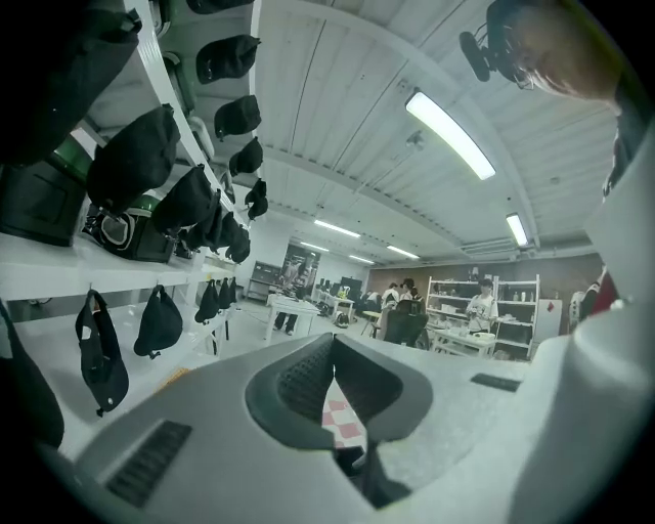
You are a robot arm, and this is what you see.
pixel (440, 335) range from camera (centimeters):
170
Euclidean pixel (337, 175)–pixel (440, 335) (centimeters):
281
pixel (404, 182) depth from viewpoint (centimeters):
213
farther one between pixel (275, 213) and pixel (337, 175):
pixel (275, 213)
